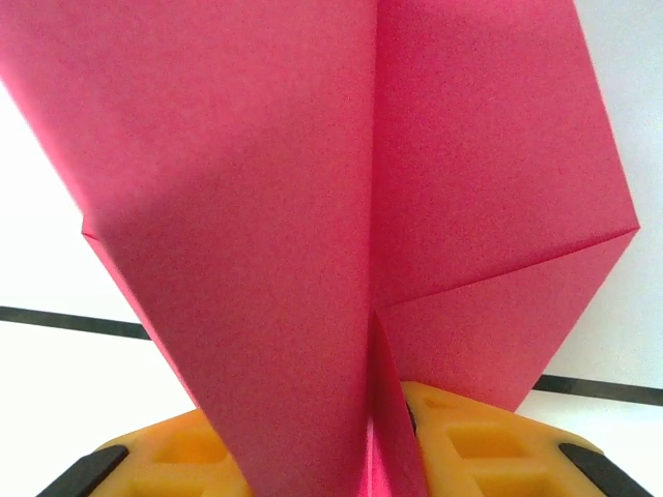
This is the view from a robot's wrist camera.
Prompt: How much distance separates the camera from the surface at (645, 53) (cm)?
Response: Approximately 7.2 centimetres

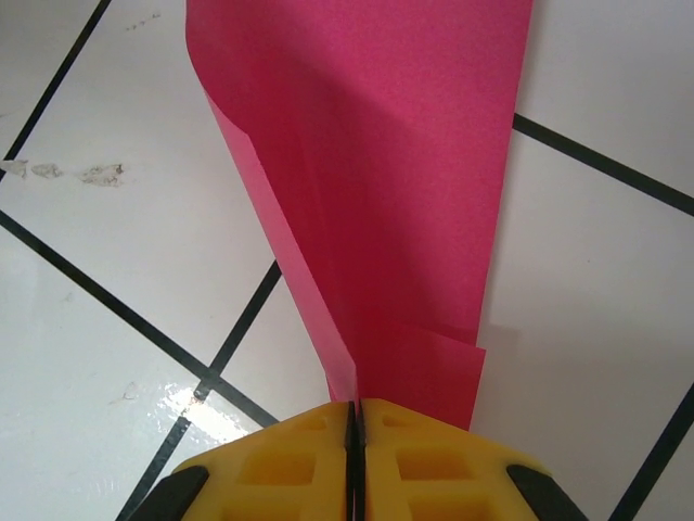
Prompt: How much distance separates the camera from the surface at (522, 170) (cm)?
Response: Approximately 10.7 centimetres

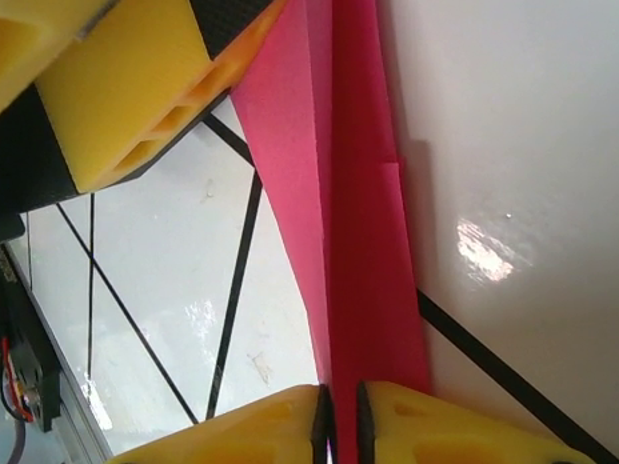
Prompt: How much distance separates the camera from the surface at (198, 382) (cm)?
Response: Approximately 16.9 centimetres

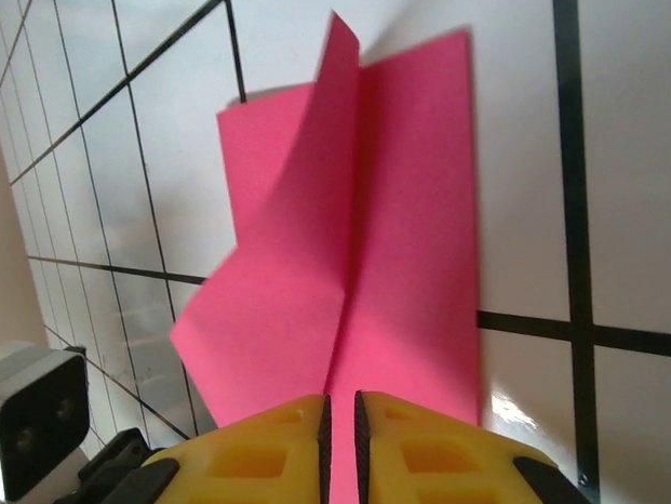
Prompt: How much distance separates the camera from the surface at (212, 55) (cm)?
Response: Approximately 15.1 centimetres

